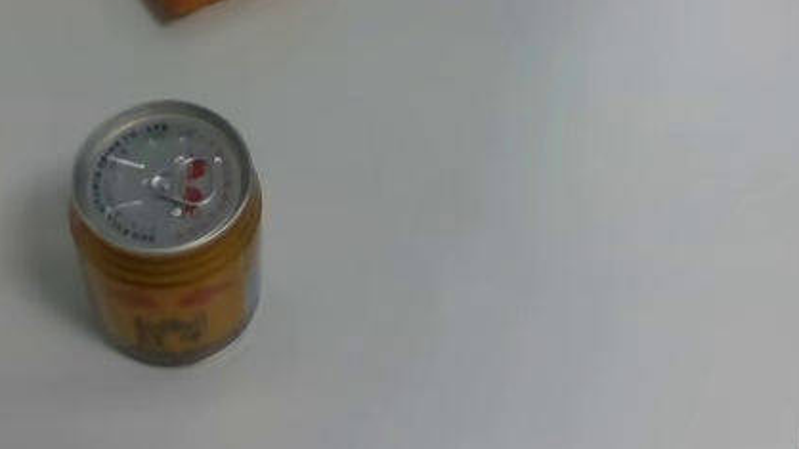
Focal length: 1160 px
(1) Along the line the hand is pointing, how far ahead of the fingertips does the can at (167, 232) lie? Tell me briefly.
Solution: Looks like 23.0 cm.
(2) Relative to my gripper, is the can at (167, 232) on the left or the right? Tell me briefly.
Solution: Left, as far as I can tell.
